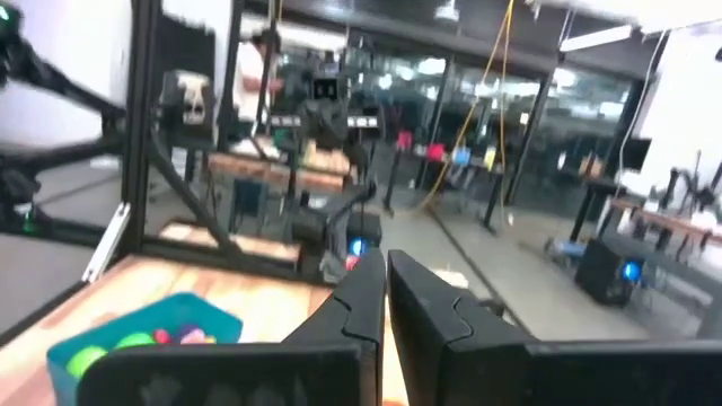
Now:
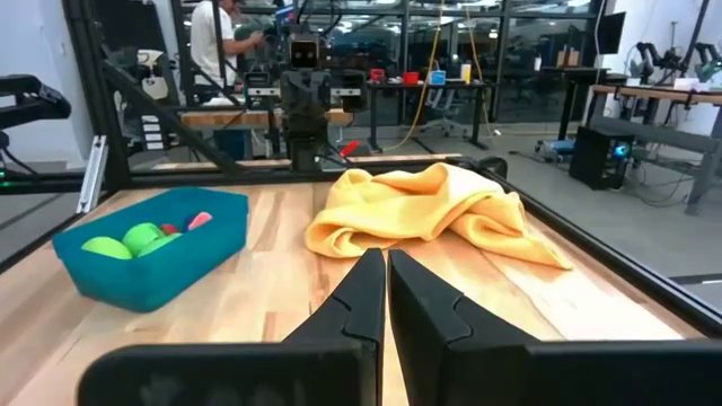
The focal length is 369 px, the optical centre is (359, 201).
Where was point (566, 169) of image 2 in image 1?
[572, 275]
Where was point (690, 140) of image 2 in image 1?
[702, 281]
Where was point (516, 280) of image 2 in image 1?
out of view
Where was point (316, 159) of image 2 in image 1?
[320, 267]
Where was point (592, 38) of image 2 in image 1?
[618, 152]
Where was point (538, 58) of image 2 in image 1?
[563, 153]
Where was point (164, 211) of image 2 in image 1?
[159, 318]
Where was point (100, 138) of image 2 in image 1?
[125, 205]
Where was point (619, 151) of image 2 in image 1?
[628, 272]
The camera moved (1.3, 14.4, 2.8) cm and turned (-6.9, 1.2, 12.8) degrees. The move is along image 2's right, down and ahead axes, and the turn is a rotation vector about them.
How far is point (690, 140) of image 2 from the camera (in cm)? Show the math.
Same point in image 1: (702, 281)
Lens distortion: small
Without the rotation = (702, 281) rotated by (6.9, -1.2, -12.8) degrees = (690, 160)
Disparity in y = 160 − 140 = 20 px
Pixels from centre = 160 − 201 = -41 px
Depth = (focal length × move down − pixels from centre × move ahead) / disparity = (369 × 14.4 − (-41) × 2.8) / 20 = (5313.6 − (-114.8)) / 20 = 5428.4 / 20 = 271.4 cm
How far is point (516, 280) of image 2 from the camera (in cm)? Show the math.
Same point in image 1: out of view, so can't triangulate
Estimated depth ≈ 42.1 cm
